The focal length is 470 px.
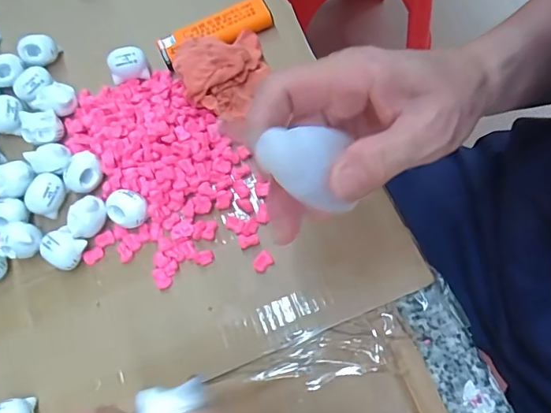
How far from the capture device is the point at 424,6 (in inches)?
33.80

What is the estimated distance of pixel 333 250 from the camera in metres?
0.267

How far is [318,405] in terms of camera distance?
9.54 inches

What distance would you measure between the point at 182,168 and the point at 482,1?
4.049ft

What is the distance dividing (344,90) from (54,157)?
19.3 cm

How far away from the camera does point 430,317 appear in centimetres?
25.7

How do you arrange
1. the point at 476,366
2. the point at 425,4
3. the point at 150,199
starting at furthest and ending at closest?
the point at 425,4, the point at 150,199, the point at 476,366

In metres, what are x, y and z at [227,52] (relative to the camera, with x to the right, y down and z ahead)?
(-0.030, -0.097, 0.296)

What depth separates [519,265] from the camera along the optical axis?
1.192 ft

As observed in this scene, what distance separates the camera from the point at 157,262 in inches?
10.74

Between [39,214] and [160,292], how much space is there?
94mm

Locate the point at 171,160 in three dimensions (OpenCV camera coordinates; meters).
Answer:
(-0.064, -0.028, 0.287)

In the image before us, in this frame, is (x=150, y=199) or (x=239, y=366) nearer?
(x=239, y=366)

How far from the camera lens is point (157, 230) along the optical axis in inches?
11.15

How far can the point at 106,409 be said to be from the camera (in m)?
0.250

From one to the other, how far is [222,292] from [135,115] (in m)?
0.128

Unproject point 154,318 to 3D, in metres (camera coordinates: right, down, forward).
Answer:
(-0.070, 0.064, 0.266)

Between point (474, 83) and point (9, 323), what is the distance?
0.937ft

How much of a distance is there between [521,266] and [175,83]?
0.962 ft

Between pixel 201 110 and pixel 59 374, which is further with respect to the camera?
pixel 201 110

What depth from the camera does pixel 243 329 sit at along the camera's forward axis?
10.09 inches

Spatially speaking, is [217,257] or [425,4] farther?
[425,4]

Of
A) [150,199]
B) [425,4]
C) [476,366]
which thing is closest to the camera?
[476,366]
